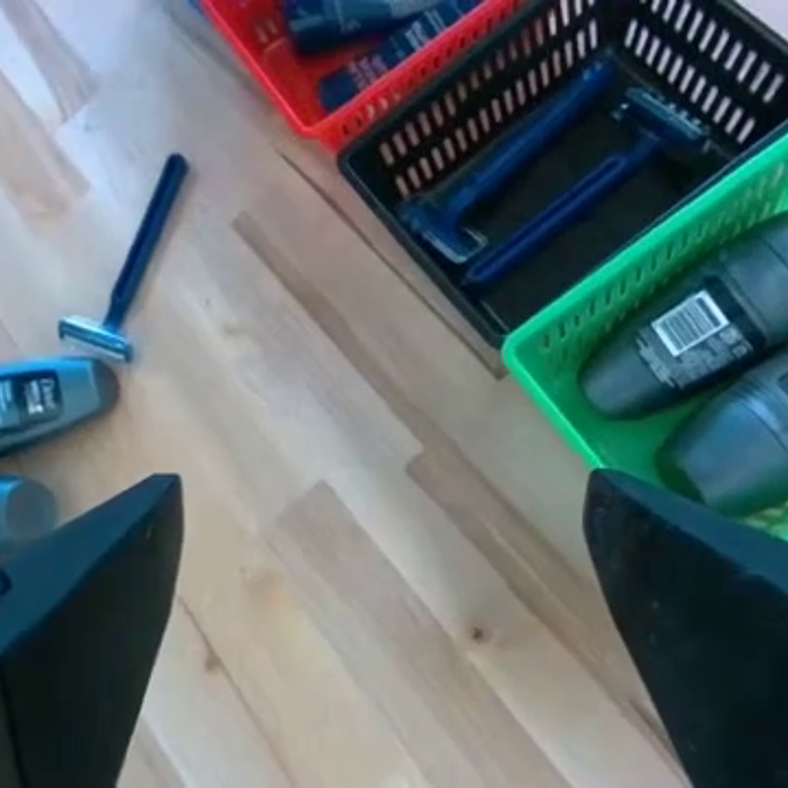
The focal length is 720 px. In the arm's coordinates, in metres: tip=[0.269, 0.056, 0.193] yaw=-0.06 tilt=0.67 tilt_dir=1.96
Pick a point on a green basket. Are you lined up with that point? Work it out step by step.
Green basket: pixel (666, 458)
Spot straight below the gripper: (518, 542)
Error right in the picture ≈ 0.057 m
Error up in the picture ≈ 0.028 m
Picture right, in the arm's axes = (cos(yaw), sin(yaw)) = (cos(-0.06), sin(-0.06)) = (0.998, -0.060)
Picture up, in the arm's axes = (-sin(yaw), cos(yaw)) = (0.060, 0.998)
Move = error right × picture right + error up × picture up = 0.057 × (0.998, -0.060) + 0.028 × (0.060, 0.998) = (0.059, 0.025) m
Target = tip + move = (0.269, 0.056) + (0.059, 0.025) = (0.328, 0.081) m
Length of the move = √(0.059² + 0.025²) = 0.064 m
Lined up (within 0.02 m)? 0.064 ≥ 0.02, so no
